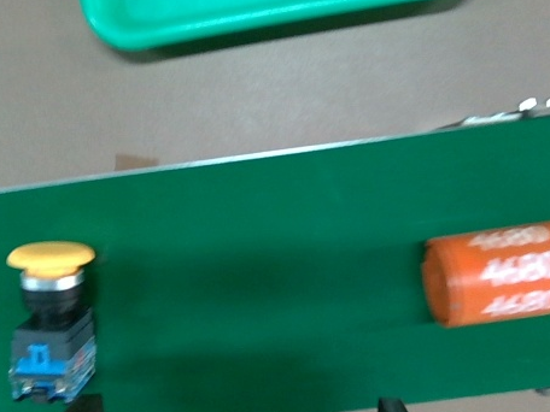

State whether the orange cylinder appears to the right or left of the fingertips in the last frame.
right
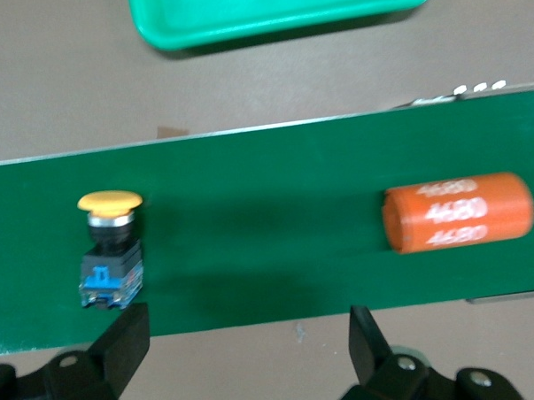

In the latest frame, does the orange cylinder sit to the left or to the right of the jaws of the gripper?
right
